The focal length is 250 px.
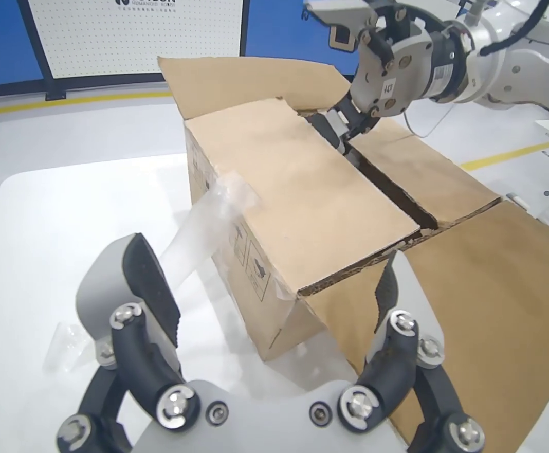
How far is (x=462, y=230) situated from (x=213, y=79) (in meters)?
0.329

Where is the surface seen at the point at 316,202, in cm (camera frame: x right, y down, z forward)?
(3.5, -1.9, 20.6)

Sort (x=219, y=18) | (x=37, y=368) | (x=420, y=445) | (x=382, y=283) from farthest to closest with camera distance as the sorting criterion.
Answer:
(x=219, y=18) → (x=37, y=368) → (x=382, y=283) → (x=420, y=445)

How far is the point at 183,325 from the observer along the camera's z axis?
0.279 meters

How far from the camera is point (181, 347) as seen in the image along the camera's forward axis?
26.2 centimetres

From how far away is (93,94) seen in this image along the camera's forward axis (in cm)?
188.3

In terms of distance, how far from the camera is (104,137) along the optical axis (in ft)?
5.080

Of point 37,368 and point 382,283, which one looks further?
point 37,368

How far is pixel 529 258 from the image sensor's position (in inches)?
7.81

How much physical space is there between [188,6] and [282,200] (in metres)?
2.364

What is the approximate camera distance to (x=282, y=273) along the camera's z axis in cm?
16.4

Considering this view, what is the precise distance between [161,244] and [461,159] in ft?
9.212

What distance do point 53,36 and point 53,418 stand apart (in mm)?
2413

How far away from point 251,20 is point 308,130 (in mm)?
2427

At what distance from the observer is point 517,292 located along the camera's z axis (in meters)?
0.172

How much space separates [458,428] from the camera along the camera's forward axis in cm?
5.9

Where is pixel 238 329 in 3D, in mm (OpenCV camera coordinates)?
(-43, 124, 288)

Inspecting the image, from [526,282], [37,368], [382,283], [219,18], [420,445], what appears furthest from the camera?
[219,18]

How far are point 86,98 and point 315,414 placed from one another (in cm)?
251.1

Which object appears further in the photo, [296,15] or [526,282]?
[296,15]

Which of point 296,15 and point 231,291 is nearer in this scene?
point 231,291

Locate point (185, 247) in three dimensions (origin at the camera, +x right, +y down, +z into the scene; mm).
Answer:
(-80, 19, 217)

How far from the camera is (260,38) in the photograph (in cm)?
220.4
